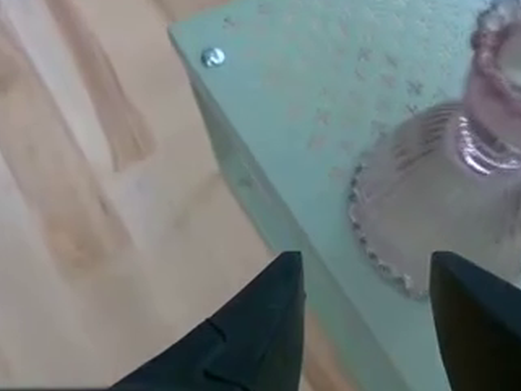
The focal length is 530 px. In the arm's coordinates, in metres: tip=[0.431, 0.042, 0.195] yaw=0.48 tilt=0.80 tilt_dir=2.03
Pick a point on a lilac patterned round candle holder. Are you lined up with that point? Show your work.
Lilac patterned round candle holder: at (452, 177)
Spot straight below the gripper: (352, 346)
Gap right in the image ~ 0.029 m
Gap up in the image ~ 0.042 m
Image right, in the arm's axes = (cos(yaw), sin(yaw)) = (cos(0.48), sin(0.48)) = (0.887, 0.462)
Image up, in the arm's axes = (-sin(yaw), cos(yaw)) = (-0.462, 0.887)
Move = gap right * image right + gap up * image up = 0.029 * (0.887, 0.462) + 0.042 * (-0.462, 0.887) = (0.006, 0.051) m
New position = tip + move = (0.431, 0.042) + (0.006, 0.051) = (0.437, 0.093) m
Distance to move = sqrt(0.006**2 + 0.051**2) = 0.051 m
Lined up (within 0.02 m)? 0.051 >= 0.02, so no
